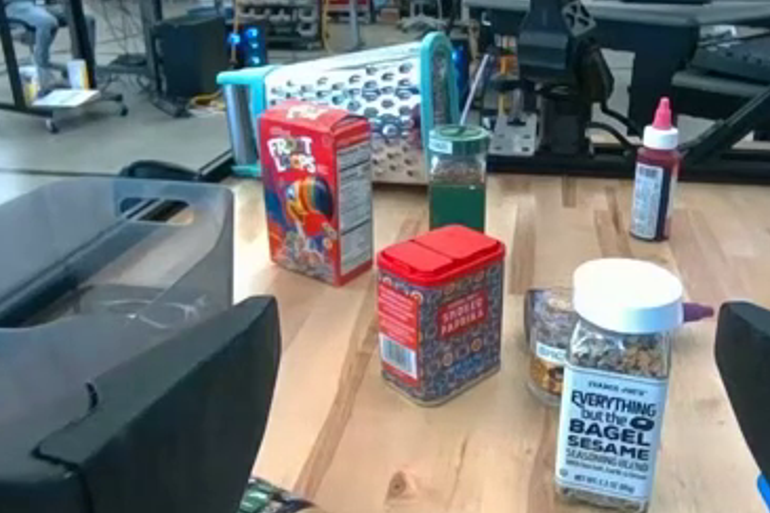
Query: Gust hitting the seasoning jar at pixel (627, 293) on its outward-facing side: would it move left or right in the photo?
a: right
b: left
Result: b
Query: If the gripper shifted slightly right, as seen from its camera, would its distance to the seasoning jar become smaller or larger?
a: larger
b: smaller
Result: b
